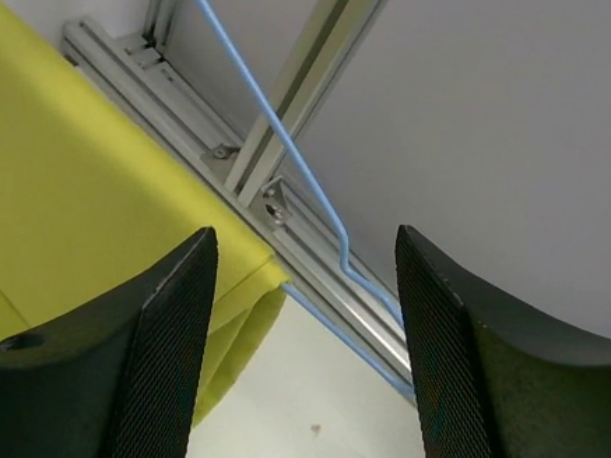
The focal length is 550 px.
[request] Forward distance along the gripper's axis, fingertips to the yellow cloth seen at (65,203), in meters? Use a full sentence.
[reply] Ignoring sideways offset, the yellow cloth seen at (65,203) is ahead of the fingertips along the gripper's pointing direction by 0.107 m.
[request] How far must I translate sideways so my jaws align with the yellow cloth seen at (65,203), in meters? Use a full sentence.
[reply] Seen from the wrist camera, the yellow cloth seen at (65,203) is offset from the fingertips by 0.141 m left.
